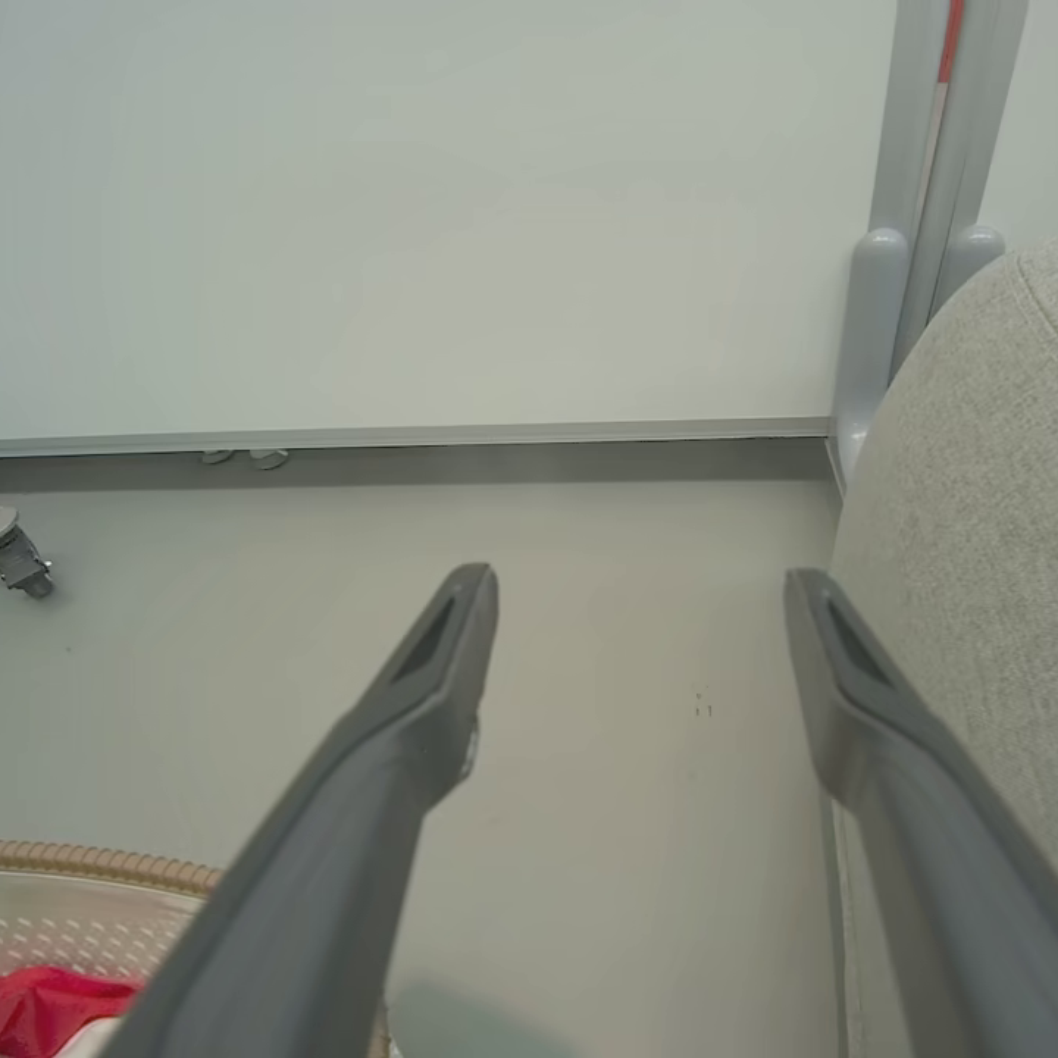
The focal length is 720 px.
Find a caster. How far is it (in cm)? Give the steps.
Position in the image: (15, 563)
Edges: (0, 539), (42, 597)
Span in pixels = sqrt((42 - 0)^2 + (597 - 539)^2) = 72 px
True span ≈ 6.0 cm
Depth = focal length * true span / span in pixels = 720 * 6.0 / 72 = 60.0 cm
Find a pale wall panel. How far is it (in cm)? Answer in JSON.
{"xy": [335, 222], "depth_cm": 54.0}
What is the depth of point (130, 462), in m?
0.79
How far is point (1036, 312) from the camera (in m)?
0.23
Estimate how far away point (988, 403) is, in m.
0.22
